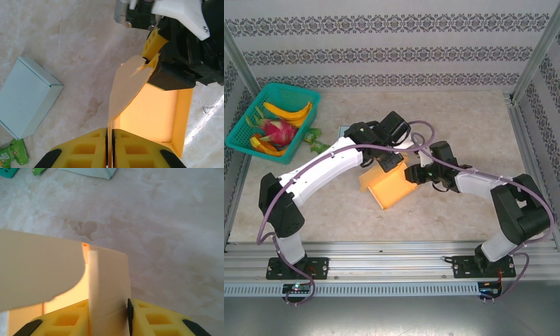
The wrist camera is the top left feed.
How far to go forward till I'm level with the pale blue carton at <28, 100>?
17.4 cm
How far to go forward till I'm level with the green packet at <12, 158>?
14.8 cm
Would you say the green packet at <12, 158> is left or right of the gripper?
left
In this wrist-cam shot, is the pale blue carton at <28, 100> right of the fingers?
no
